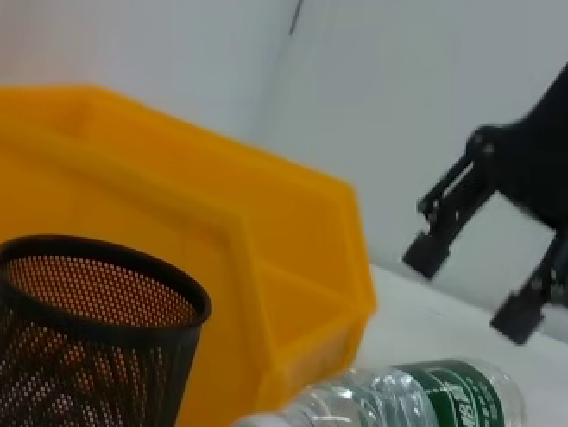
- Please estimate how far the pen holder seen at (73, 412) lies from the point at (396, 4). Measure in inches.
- 22.9 inches
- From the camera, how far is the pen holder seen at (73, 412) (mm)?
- 362 millimeters
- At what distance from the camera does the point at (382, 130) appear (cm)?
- 88.8 centimeters
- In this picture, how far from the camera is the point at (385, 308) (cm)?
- 79.1 centimeters
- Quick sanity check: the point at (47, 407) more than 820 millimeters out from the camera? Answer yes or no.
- no
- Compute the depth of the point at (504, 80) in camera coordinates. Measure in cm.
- 84.6 centimeters
